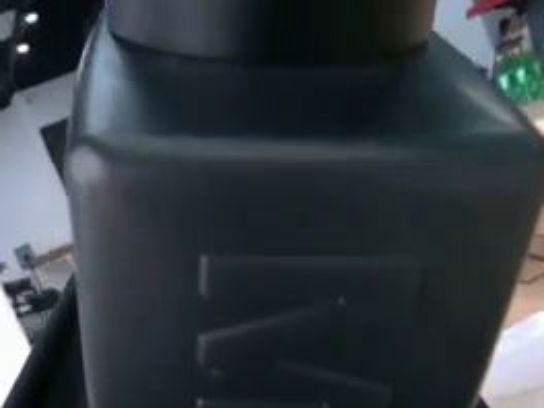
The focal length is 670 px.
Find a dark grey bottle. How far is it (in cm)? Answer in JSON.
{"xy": [308, 165], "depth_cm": 4.9}
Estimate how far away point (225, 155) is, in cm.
5.0
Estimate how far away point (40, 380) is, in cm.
9.0
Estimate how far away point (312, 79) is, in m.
0.057
